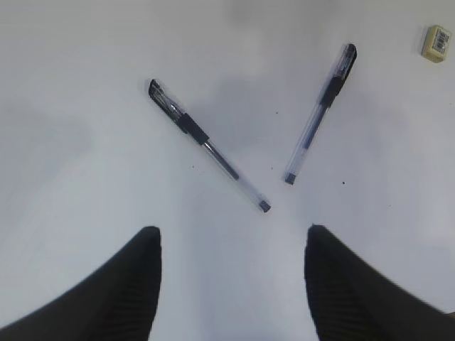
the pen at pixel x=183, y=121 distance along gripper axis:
190 millimeters.
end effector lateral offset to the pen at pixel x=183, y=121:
41 millimeters to the left.
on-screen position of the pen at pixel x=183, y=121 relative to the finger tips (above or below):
Above.
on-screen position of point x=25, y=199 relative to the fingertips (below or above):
Above.
